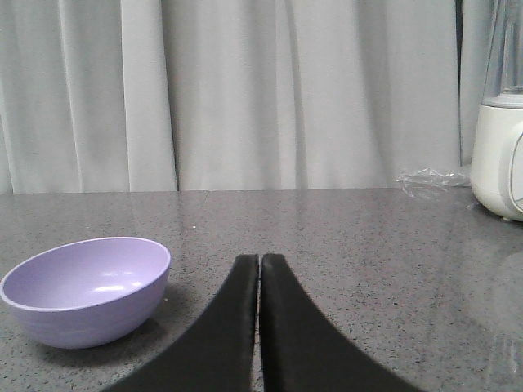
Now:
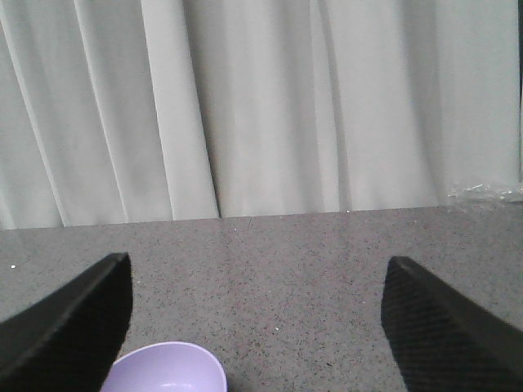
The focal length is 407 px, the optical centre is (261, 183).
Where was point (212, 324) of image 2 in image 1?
hidden
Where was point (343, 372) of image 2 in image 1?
hidden
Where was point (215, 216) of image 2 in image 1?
[173, 189]
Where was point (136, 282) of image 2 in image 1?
[85, 227]
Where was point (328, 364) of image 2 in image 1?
hidden
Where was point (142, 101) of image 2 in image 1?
[110, 68]
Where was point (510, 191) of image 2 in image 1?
[452, 175]
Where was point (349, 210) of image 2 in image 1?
[305, 188]
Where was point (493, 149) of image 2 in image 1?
[436, 136]
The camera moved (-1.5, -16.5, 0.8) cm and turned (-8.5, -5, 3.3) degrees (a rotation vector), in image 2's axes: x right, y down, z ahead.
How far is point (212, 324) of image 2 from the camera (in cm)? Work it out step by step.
Match in image 1: hidden, so can't triangulate
Estimated depth ≈ 52.6 cm
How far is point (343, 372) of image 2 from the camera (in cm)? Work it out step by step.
Match in image 1: hidden, so can't triangulate
Estimated depth ≈ 43.9 cm
